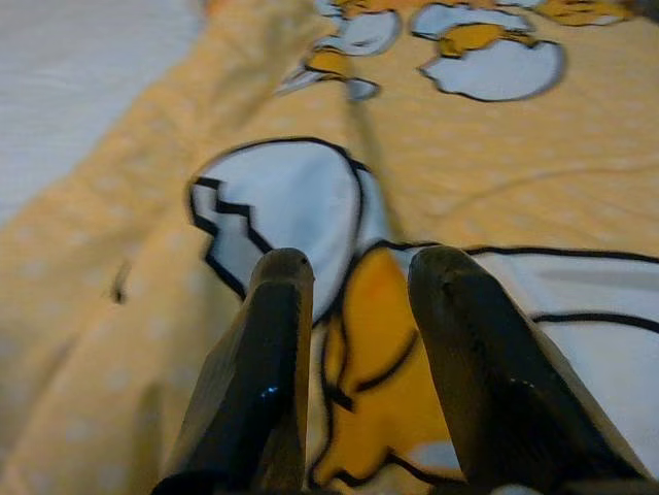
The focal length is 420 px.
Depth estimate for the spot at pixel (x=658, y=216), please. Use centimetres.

26.2

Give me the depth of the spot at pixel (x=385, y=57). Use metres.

0.458

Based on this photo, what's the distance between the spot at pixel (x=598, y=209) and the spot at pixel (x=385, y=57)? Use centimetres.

28.5

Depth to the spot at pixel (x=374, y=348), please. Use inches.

7.7

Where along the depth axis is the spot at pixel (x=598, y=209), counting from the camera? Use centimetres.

27.0

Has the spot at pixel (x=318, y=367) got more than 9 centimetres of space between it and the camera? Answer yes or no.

Yes.

